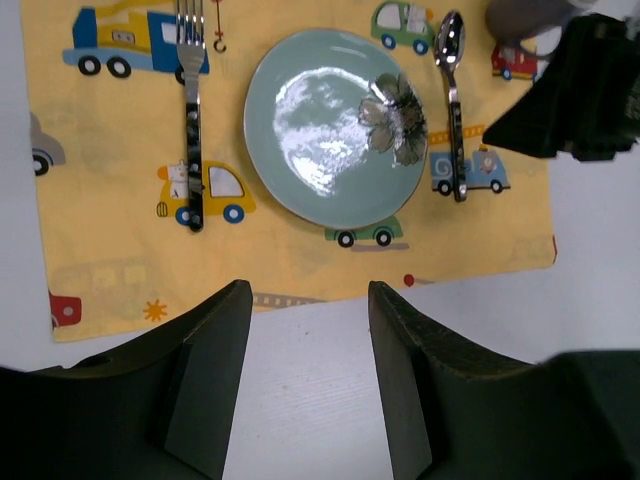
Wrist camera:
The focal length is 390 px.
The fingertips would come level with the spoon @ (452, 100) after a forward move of 33.0 centimeters.
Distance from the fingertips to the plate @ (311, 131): 27.4 centimeters.
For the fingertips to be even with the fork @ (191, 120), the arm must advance 22.5 centimeters.
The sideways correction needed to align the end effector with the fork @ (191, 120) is 11.1 centimeters to the left.
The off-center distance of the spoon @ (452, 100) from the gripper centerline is 15.6 centimeters to the right.
